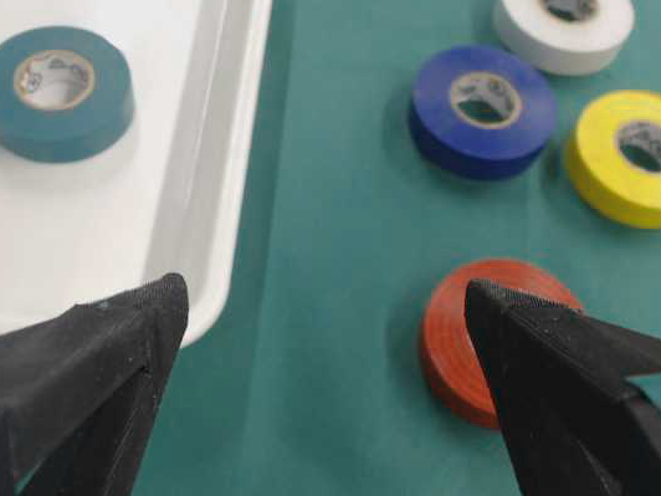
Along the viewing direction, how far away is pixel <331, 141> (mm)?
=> 400
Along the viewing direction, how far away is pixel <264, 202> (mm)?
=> 376
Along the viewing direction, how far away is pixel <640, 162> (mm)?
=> 413
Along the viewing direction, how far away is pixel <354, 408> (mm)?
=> 330
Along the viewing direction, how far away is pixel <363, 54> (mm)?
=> 433
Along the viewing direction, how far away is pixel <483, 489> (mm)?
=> 319
